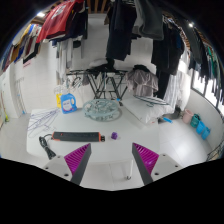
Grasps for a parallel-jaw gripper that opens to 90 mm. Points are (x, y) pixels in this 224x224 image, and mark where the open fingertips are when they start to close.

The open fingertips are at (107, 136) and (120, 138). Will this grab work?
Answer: Yes

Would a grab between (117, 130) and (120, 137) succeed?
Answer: No

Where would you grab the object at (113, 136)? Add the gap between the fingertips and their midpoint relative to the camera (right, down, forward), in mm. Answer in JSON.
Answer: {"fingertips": [[110, 135], [118, 138]], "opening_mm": 55, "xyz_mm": [14, 164, 552]}

